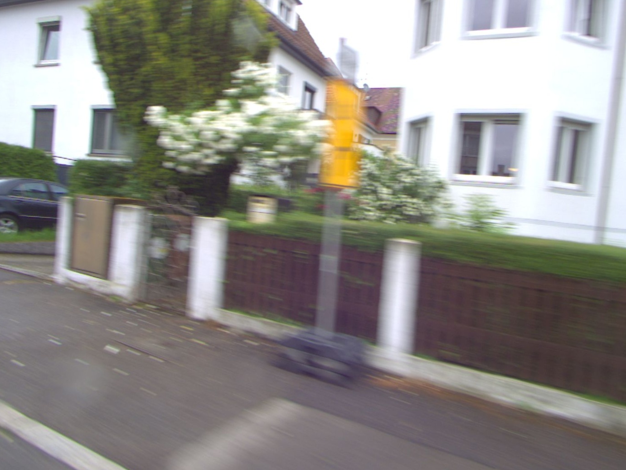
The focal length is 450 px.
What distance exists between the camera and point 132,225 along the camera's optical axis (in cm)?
603

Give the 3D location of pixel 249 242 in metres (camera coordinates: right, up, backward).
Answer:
(-0.71, -0.08, -5.10)

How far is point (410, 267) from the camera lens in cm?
414

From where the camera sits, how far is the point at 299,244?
4773 mm

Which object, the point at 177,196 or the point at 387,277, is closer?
the point at 387,277

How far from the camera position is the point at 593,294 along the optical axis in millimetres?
3400

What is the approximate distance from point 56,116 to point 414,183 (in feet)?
40.7

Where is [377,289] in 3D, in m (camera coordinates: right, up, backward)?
(0.64, -0.51, -4.40)

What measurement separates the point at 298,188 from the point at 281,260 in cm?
197

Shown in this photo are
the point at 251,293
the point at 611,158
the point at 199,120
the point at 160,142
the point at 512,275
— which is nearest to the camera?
the point at 512,275

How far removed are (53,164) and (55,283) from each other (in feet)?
27.1

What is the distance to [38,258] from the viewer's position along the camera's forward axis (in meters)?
9.94

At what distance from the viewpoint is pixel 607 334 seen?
3388mm

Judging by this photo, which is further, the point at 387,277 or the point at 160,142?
the point at 160,142

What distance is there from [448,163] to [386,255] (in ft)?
20.5

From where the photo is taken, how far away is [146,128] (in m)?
6.86

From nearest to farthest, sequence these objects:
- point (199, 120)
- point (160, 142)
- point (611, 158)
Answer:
point (199, 120)
point (160, 142)
point (611, 158)

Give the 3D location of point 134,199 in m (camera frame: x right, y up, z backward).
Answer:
(-2.70, 0.52, -6.98)

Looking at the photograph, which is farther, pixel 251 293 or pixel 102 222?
pixel 102 222

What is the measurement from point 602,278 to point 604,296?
137 mm

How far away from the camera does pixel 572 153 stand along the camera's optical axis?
10.7 metres

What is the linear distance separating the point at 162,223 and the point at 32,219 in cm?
603

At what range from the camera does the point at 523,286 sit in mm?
3665
